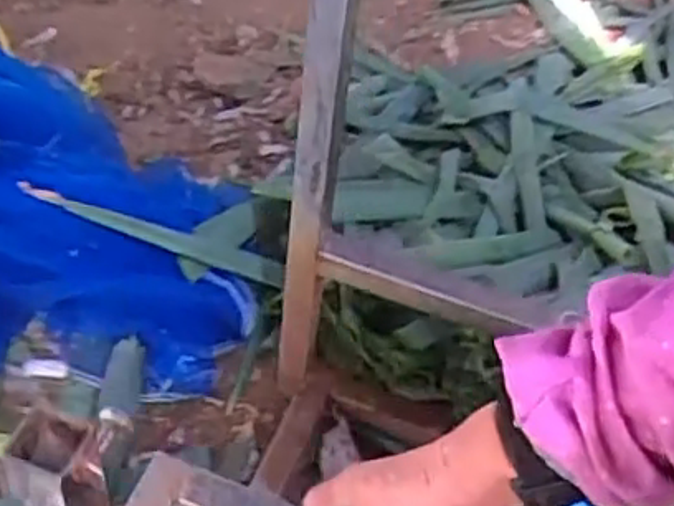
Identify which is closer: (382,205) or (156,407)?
(156,407)

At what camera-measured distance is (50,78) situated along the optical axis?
1.239 m

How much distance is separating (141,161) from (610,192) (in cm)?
59.1

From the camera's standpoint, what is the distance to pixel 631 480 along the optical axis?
0.442 metres

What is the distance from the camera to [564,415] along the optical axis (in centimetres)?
43.6

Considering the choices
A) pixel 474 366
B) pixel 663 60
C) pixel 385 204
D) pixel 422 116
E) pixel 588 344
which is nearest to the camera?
pixel 588 344

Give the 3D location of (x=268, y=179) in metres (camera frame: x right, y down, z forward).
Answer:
(-0.086, -0.090, 1.160)

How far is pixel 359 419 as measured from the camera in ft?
2.775

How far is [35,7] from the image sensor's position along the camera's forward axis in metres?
1.541

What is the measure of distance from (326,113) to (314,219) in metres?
0.109

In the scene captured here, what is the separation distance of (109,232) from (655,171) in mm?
560

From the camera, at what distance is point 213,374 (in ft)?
2.887

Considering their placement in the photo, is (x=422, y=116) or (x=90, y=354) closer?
(x=90, y=354)

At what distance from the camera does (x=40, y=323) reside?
3.047 feet

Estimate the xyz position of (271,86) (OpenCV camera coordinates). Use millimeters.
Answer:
(-91, -227, 1303)

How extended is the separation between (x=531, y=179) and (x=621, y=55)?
1.271ft

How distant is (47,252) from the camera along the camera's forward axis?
0.902m

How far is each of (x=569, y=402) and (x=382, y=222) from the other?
563mm

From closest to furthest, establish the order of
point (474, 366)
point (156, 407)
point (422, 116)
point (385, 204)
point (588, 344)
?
point (588, 344) → point (474, 366) → point (156, 407) → point (385, 204) → point (422, 116)

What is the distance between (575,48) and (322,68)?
869mm

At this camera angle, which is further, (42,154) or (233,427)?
(42,154)

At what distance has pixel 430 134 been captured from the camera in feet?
3.779

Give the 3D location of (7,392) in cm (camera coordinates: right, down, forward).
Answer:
(-32.8, 13.9, 91.6)
